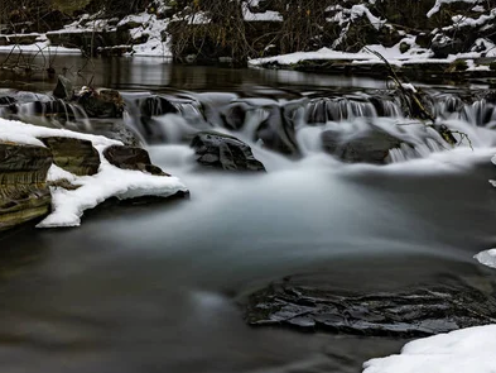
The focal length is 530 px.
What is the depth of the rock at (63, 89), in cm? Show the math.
Edge pixels: (62, 75), (62, 99)
Physical size ≈ 31.7 cm
Size in the image = 99 − 75 = 24 px
Distance from the camera = focal length × physical size / size in the image = 530 × 31.7 / 24 = 700.0 cm
